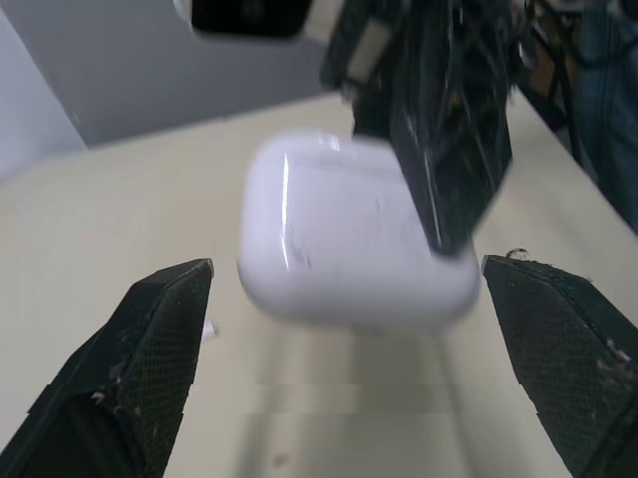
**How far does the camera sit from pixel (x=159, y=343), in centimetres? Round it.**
7cm.

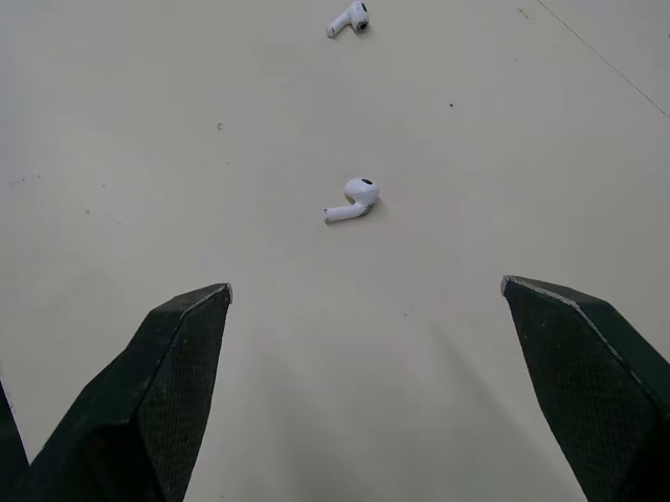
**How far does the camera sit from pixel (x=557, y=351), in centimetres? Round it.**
8cm.

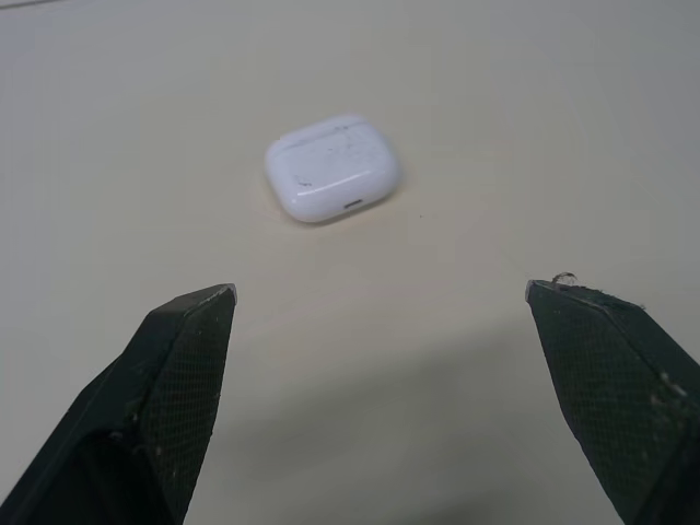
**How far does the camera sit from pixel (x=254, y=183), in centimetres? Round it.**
18cm.

